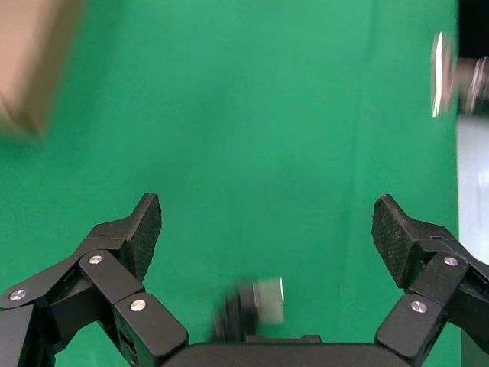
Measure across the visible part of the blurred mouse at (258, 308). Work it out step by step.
Physical size ≈ 5.3 cm
Edges: (219, 310), (283, 308)
Apparent size = sqrt((283 - 219)^2 + (310 - 308)^2) = 64 px
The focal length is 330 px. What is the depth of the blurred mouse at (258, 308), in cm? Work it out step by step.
Distance = focal length * physical size / apparent size = 330 * 5.3 / 64 = 27.3 cm
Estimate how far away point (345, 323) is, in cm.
28.3
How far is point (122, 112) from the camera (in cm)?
30.2
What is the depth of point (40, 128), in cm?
29.1
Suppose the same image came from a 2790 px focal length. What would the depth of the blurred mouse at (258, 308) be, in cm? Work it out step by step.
Distance = focal length * physical size / apparent size = 2790 * 5.3 / 64 = 231.0 cm
